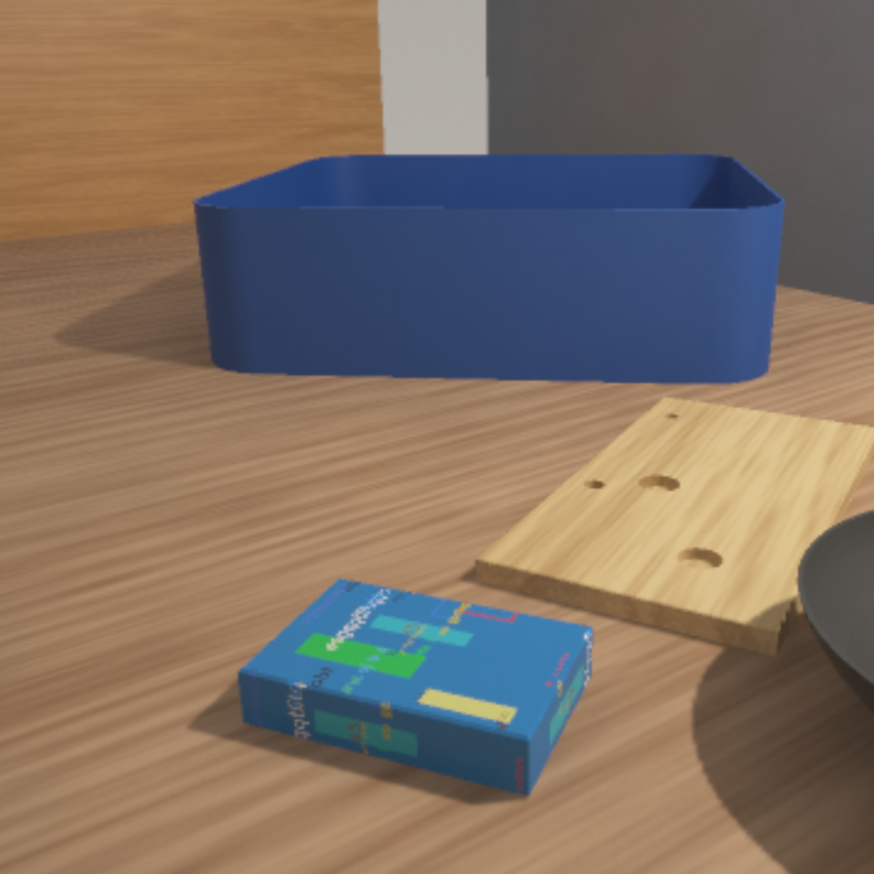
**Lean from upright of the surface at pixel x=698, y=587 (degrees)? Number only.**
90

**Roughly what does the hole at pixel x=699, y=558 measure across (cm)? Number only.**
1.5

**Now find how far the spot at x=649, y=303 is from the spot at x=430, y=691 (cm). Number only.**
31.4

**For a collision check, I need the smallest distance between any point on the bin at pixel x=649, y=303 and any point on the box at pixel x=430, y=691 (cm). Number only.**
25.2

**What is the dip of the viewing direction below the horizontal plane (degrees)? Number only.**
21

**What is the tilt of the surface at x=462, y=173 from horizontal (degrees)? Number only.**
90

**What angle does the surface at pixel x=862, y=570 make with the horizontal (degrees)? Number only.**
52

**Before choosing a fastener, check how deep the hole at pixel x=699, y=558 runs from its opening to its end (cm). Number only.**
0.4

